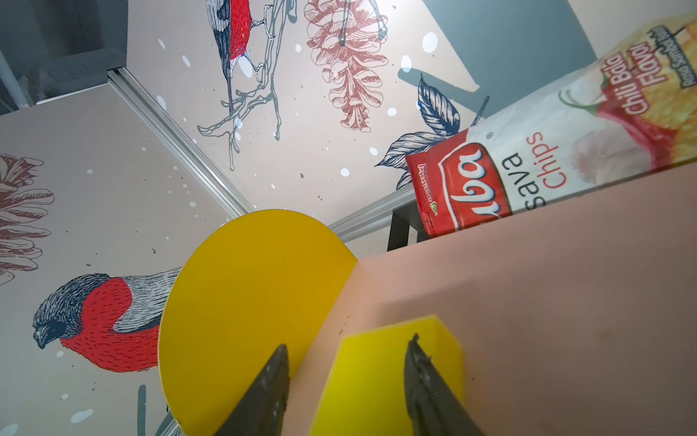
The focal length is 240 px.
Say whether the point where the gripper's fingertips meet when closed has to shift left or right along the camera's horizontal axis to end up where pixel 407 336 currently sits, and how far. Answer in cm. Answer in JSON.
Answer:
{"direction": "right", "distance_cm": 3.2}

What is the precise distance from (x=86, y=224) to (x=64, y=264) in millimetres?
72

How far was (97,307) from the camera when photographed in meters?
0.436

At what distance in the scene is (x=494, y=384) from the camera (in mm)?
110

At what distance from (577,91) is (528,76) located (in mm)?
110

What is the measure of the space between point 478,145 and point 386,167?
179mm

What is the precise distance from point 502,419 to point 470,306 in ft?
0.184

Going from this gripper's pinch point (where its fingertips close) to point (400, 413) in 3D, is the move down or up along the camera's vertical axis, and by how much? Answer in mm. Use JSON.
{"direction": "down", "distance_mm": 27}

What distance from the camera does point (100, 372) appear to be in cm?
41.8

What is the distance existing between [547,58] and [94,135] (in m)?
0.747

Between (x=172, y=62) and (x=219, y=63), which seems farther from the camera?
(x=172, y=62)

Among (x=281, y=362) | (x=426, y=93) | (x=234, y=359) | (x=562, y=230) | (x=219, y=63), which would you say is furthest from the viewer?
(x=219, y=63)

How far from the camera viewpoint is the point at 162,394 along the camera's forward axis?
0.456 m

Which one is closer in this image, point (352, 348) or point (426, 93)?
point (352, 348)

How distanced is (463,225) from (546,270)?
0.105 metres

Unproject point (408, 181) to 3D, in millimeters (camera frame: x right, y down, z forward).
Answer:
(93, -48, 375)

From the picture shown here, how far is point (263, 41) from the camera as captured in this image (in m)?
0.359

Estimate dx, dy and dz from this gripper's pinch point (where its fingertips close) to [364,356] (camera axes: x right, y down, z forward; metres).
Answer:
(0.011, 0.024, 0.043)

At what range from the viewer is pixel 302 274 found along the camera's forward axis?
250 mm

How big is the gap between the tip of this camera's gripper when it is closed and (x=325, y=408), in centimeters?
5.9

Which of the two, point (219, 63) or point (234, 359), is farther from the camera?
point (219, 63)

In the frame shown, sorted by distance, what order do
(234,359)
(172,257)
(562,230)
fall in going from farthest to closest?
(172,257), (234,359), (562,230)

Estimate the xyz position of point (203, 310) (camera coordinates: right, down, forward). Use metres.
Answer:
(-0.111, 0.069, 0.189)

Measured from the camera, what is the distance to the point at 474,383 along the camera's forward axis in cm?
11.6

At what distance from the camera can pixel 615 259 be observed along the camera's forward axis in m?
0.115

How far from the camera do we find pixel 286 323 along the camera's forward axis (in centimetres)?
22.5

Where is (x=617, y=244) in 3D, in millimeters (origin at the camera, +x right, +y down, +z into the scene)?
(131, 14, 119)
